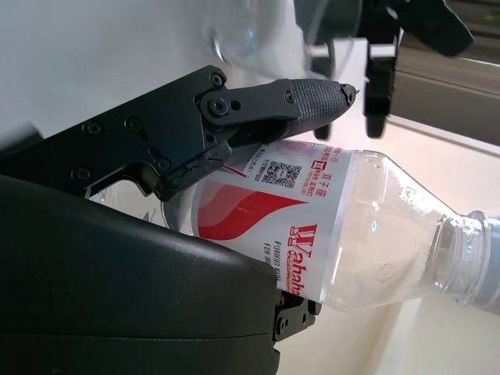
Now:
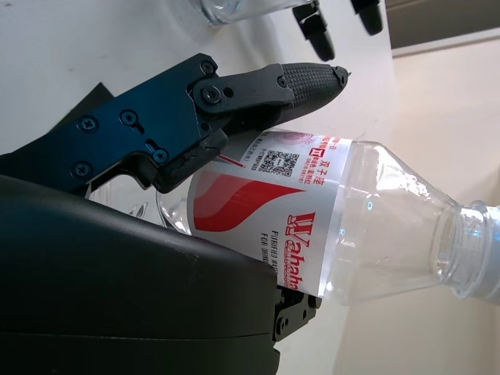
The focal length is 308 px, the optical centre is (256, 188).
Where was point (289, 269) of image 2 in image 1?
moved
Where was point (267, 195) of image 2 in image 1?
moved
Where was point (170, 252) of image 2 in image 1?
on the gripper
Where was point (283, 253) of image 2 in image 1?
moved
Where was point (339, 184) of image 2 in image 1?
moved
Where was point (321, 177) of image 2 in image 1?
moved
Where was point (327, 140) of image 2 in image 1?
moved
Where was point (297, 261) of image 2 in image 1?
moved
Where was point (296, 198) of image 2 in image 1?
moved
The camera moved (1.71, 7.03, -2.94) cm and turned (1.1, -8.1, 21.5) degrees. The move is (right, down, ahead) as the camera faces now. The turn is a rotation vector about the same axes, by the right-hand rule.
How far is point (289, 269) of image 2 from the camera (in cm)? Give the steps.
Same point in image 1: it moved, so can't triangulate
Depth by eye ≈ 9.4 cm
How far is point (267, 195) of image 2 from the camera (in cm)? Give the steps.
Same point in image 1: it moved, so can't triangulate
Depth by eye ≈ 9.2 cm
